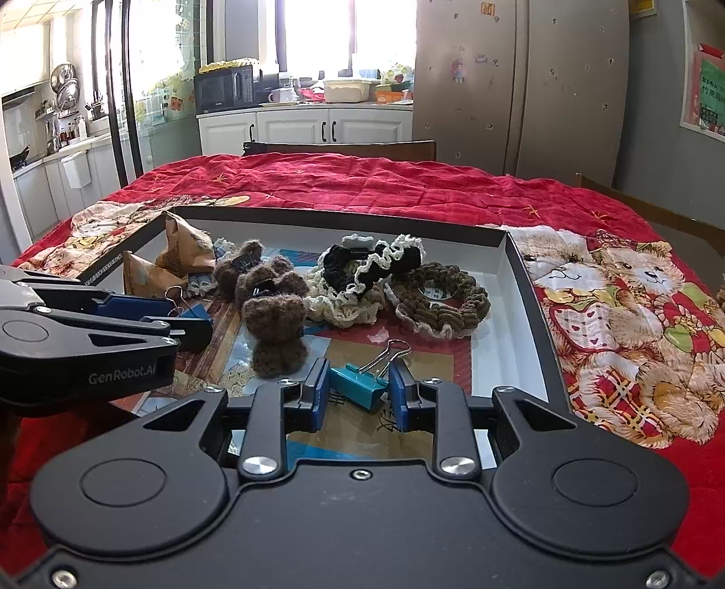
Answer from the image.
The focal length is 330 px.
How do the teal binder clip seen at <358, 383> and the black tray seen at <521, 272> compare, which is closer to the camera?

the teal binder clip

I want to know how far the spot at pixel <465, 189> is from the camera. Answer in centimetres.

46 centimetres

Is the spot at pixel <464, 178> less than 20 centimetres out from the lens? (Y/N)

N

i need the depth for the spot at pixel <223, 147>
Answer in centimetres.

186 centimetres

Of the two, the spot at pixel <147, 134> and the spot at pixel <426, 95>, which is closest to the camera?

the spot at pixel <426, 95>

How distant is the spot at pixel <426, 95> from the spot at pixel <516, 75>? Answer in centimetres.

38 centimetres

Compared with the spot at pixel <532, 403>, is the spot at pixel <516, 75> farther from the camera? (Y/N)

Y

